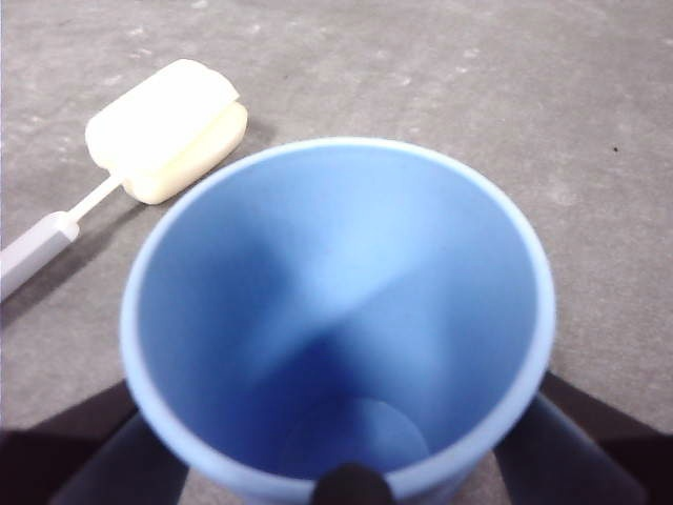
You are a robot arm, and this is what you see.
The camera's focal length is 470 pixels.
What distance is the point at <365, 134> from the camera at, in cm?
29.9cm, roughly.
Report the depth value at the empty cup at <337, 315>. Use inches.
Depth: 5.5in.
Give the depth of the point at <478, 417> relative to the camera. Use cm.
9.2cm or so.
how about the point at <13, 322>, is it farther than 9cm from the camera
Yep.
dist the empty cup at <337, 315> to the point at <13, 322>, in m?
Somewhere around 0.160m.
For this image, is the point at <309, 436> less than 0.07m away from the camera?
Nope.
